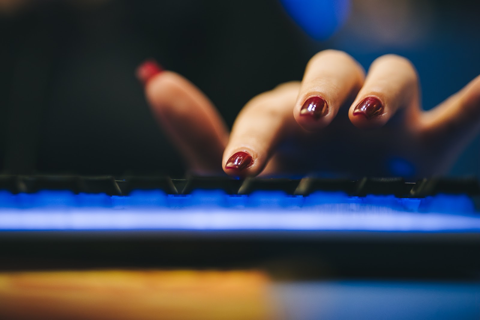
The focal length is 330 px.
Is the spot at (38, 217) less than 20 cm from the camera? Return a boolean.
True
Is the black key at pixel (325, 185) less than 8 cm from the camera? Return a boolean.
False
Is the spot at (400, 195) less than 5 cm from the camera? Return a boolean.
False
Is the spot at (120, 216) less than 4.2 cm from the camera? Return a boolean.
False
Is the spot at (9, 246) less than 20 cm from the camera? Return a boolean.
True
Report the point-to-point distance between the black key at pixel (325, 185) and the spot at (38, 217). Report lengths in cm.
8.6 cm.
